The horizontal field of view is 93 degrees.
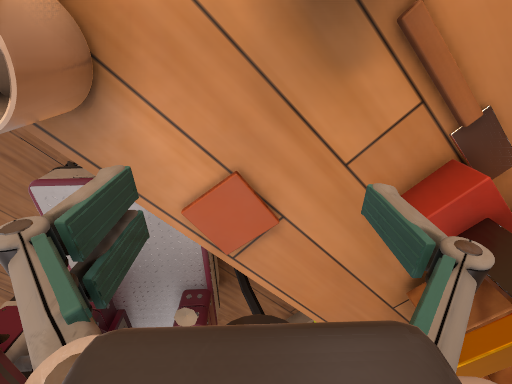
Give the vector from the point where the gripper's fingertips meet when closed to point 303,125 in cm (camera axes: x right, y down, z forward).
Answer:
(4.3, -6.3, 7.9)

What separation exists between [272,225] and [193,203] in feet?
0.271

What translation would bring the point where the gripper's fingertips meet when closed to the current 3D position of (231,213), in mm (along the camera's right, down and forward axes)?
(-23, 17, 111)

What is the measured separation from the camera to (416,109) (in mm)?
208

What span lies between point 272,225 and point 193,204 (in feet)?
0.270

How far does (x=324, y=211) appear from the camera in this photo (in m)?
0.256

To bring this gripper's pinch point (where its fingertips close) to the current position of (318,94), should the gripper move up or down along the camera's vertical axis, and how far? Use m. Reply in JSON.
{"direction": "up", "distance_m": 0.085}

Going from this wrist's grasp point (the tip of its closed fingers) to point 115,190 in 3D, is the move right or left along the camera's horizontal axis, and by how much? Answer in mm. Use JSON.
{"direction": "left", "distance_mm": 60}

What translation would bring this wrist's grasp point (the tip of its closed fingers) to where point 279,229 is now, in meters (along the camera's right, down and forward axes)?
(0.027, 0.036, 0.133)

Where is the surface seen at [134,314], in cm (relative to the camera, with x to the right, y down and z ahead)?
(-52.9, 53.3, 106.4)

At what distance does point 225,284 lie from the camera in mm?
1333

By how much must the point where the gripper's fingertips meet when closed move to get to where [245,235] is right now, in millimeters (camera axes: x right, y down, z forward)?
(-10, 41, 125)

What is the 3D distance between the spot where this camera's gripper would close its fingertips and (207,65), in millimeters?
121

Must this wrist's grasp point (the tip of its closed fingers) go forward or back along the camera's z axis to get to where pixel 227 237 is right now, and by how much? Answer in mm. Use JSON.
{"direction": "forward", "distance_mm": 126}

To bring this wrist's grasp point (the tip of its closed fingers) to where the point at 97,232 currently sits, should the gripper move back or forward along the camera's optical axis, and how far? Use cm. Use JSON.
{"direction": "back", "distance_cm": 3.8}

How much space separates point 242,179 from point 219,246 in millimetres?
84

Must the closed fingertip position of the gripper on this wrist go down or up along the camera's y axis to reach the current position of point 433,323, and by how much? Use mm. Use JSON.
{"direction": "down", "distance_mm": 28}

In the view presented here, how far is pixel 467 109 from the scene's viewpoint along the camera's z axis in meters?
0.201

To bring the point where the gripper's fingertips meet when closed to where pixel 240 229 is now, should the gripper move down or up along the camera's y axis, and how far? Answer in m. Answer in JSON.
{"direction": "down", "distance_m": 0.034}

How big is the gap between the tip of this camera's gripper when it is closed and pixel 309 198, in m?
0.128
